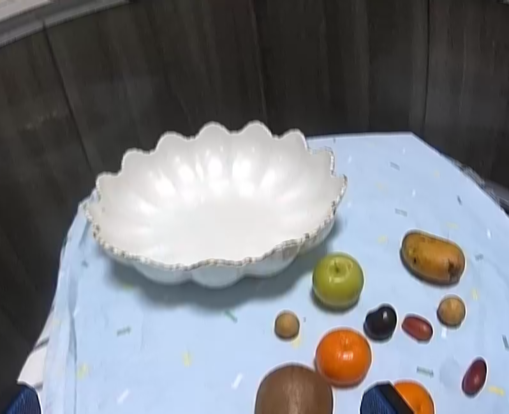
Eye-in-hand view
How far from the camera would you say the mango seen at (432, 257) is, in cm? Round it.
36
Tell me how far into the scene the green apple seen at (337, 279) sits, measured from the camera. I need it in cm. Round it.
33
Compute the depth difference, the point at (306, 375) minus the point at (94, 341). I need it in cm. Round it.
-8
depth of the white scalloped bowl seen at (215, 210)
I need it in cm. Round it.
49
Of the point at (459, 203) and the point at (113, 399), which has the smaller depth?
point at (113, 399)
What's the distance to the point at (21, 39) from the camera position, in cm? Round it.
47
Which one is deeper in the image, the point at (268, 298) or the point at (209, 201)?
point at (209, 201)
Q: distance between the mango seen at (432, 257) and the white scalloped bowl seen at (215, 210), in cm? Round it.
26
